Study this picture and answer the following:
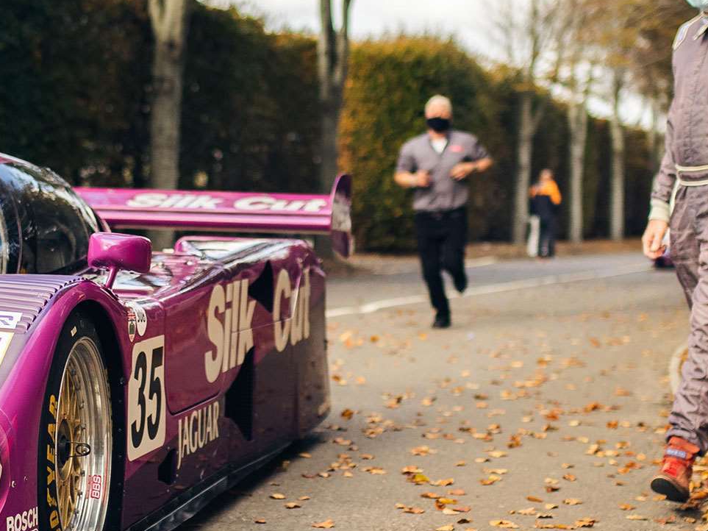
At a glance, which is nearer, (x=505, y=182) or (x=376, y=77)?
(x=376, y=77)

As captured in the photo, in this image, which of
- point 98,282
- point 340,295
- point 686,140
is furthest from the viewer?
point 340,295

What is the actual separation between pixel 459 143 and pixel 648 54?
25.9 m

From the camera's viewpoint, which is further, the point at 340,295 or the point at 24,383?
the point at 340,295

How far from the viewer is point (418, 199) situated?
12441 millimetres

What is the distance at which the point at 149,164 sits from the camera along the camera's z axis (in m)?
18.2

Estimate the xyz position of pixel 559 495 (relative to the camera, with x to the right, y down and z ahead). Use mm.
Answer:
(794, 893, 6010)

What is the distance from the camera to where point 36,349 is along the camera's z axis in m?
3.88

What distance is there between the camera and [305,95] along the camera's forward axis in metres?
23.5

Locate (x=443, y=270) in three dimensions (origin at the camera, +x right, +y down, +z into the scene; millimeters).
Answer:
(785, 44, 13630)

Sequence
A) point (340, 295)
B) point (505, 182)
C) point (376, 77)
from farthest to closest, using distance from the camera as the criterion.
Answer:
point (505, 182)
point (376, 77)
point (340, 295)

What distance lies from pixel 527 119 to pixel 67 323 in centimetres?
2999

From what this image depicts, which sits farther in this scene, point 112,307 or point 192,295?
point 192,295

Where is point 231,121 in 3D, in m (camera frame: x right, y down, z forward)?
(-1.69, -1.97, 21.08)

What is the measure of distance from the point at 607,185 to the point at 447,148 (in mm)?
34416

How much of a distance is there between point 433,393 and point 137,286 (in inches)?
157

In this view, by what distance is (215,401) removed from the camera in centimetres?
547

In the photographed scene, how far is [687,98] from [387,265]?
58.5 feet

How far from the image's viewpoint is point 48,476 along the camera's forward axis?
153 inches

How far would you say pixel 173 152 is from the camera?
17.8 metres

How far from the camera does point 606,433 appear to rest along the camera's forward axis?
24.6 feet

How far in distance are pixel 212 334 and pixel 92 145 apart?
38.1 ft

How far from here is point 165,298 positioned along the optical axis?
4984 millimetres
